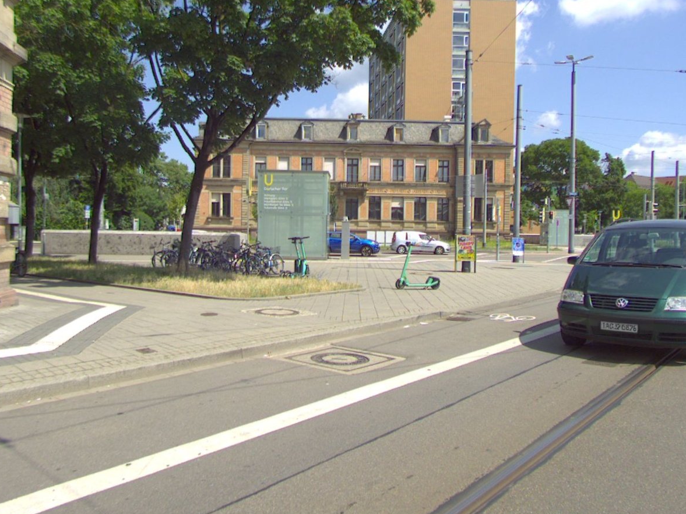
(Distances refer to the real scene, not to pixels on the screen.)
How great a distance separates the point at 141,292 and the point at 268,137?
53721mm

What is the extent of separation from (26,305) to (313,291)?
6.02 meters

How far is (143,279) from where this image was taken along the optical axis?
1431 centimetres

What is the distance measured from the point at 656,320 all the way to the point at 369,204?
2567 inches

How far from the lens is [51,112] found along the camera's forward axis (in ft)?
70.3

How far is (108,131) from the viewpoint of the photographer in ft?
54.7

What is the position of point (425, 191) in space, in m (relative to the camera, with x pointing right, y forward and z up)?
(9.13, 66.28, 7.18)

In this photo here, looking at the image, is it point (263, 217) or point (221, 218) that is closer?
point (263, 217)

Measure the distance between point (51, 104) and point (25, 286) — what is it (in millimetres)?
11459

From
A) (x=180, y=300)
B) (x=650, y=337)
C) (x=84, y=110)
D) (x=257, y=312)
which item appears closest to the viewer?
(x=650, y=337)

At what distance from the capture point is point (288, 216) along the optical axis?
1084 inches

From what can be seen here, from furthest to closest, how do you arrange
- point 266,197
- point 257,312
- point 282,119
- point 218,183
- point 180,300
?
point 282,119 > point 218,183 > point 266,197 > point 180,300 > point 257,312

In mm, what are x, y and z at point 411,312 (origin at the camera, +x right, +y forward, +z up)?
(1187, 10480, -939)

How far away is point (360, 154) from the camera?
65.2 m

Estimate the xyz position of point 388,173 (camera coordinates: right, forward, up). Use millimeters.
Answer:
(5022, 65751, 9166)

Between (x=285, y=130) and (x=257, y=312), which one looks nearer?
(x=257, y=312)

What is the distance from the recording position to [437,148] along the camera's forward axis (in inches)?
2605

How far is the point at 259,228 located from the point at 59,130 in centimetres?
1207

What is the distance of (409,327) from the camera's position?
950cm

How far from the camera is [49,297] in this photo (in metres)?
10.7

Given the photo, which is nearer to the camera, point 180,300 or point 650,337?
point 650,337

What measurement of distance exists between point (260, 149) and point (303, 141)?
4906 mm

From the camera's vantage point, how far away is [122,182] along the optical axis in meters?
59.3
